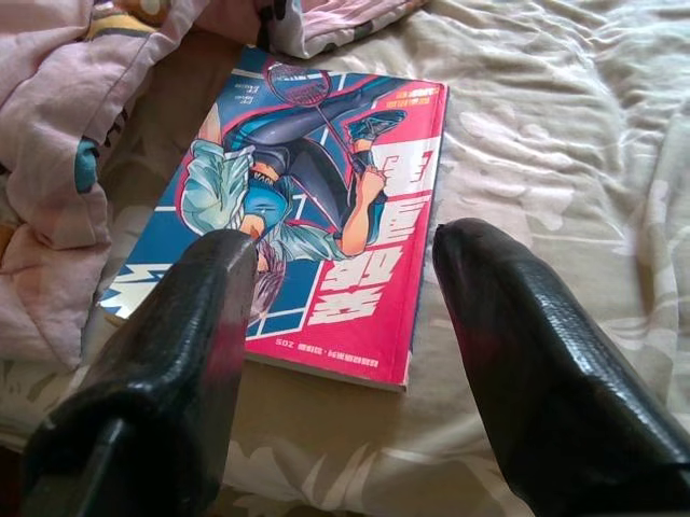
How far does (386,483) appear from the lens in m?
0.19

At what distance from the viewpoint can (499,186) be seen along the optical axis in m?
0.25

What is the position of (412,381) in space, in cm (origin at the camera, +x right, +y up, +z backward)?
(3.3, -5.7, -19.3)

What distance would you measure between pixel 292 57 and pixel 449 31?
0.13 m

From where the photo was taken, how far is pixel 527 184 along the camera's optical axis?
24.6cm

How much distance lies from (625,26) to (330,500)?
39.9cm

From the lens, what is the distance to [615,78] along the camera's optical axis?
300 mm

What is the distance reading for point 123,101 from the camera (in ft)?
0.70

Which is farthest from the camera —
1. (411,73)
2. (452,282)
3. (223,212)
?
(411,73)

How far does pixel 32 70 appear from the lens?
0.20 meters

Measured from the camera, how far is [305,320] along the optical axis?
205 mm

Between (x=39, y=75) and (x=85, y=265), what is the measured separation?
0.304 feet

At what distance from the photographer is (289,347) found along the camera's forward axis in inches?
7.77

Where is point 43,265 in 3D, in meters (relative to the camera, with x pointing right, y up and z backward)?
(-0.148, -0.005, -0.215)

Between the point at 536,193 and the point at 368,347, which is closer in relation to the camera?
the point at 368,347

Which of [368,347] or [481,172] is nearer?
[368,347]

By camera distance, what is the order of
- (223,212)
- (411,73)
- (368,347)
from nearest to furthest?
(368,347), (223,212), (411,73)

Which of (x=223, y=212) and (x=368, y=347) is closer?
(x=368, y=347)

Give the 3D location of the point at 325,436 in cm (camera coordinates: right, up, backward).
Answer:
(-0.6, -8.3, -19.6)

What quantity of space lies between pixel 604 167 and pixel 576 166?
1.6cm

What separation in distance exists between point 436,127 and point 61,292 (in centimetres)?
23.1

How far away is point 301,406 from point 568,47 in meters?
0.33

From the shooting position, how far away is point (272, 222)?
0.23 m
